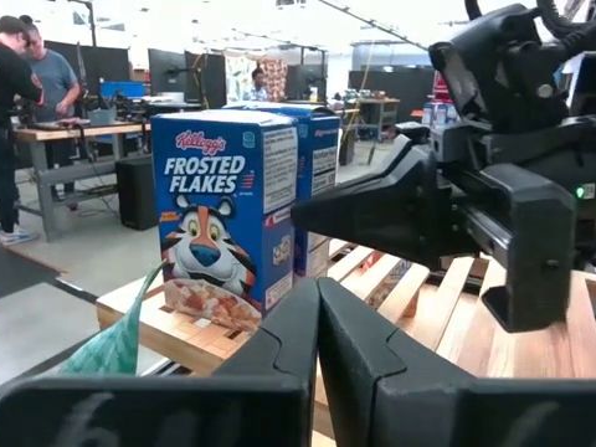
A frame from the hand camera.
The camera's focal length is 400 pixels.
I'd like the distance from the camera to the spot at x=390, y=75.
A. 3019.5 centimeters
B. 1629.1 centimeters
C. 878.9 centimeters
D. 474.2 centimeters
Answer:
D. 474.2 centimeters
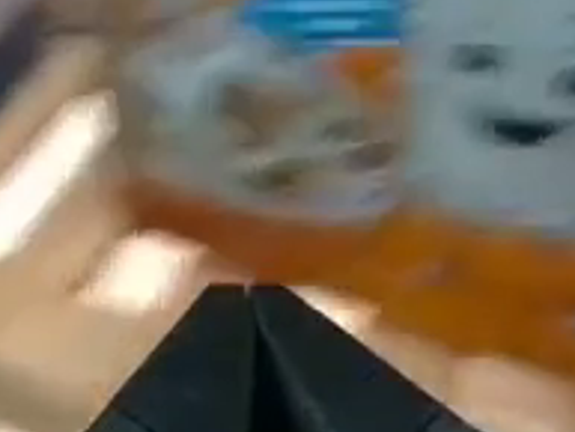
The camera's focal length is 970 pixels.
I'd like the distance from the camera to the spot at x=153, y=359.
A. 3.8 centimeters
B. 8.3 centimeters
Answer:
B. 8.3 centimeters
